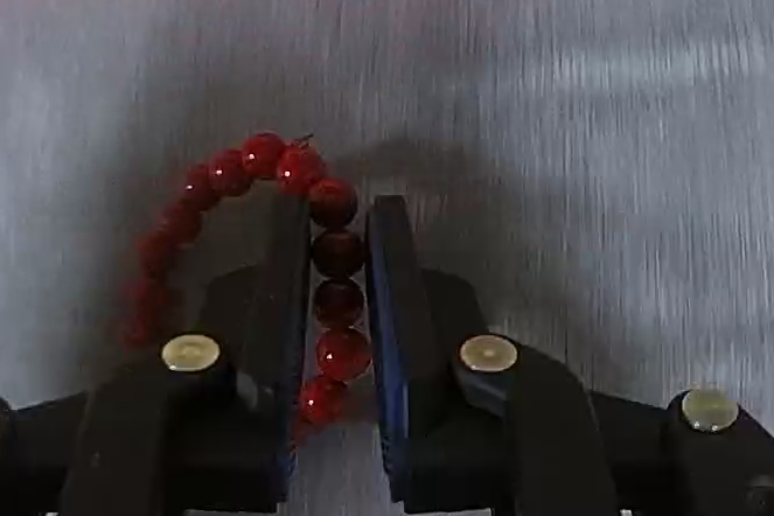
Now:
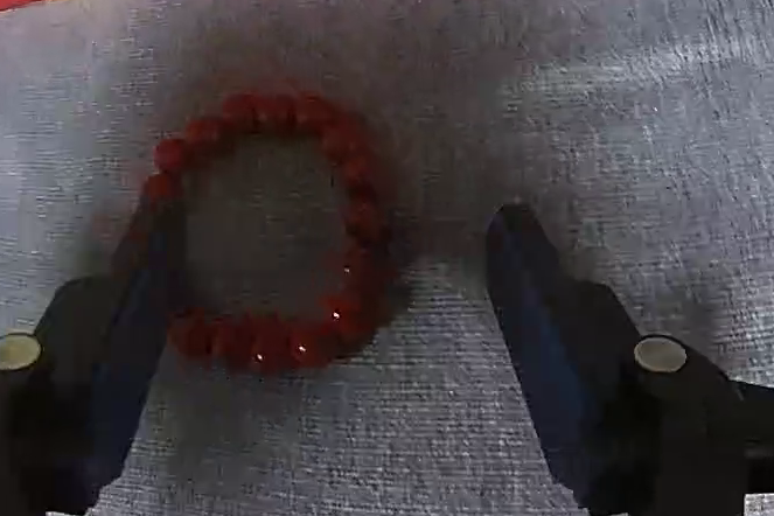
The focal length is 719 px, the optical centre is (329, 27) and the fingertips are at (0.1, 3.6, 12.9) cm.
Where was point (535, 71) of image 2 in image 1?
[562, 63]
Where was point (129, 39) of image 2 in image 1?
out of view
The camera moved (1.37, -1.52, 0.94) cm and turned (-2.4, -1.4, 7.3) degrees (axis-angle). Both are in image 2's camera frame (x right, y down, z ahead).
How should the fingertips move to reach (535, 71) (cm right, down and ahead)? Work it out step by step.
In image 1: (562, 63)
Lens distortion: small
Without the rotation = (562, 63) rotated by (2.4, 1.4, -7.3) degrees = (582, 2)
Disparity in y = 2 - 71 = -69 px
Pixels from centre = 2 - 27 = -25 px
Depth = (focal length * move down - pixels from centre * move ahead) / disparity = (719 * (-1.52) - (-25) * 0.94) / (-69) = (-1092.88 - (-23.5)) / (-69) = -1069.38 / (-69) = 15.5 cm
Right of the camera: about 4.6 cm
Down from the camera: about 1.0 cm
Offset = (right, down, depth) - fingertips = (4.6, 1.0, 15.5) - (0.1, 3.6, 12.9) = (4.5, -2.6, 2.6) cm
Is that point where the fingertips would close? no
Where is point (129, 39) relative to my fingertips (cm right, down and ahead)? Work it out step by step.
In image 1: out of view, so can't triangulate
Depth: about 19.3 cm
Right of the camera = (x - centre x) * depth / focal length = (129 - 329) * 19.3 / 719 = -5.4 cm
Down from the camera = (y - centre y) * depth / focal length = (39 - 27) * 19.3 / 719 = 0.3 cm
Offset = (right, down, depth) - fingertips = (-5.4, 0.3, 19.3) - (0.1, 3.6, 12.9) = (-5.5, -3.3, 6.4) cm
Is that point where the fingertips would close? no
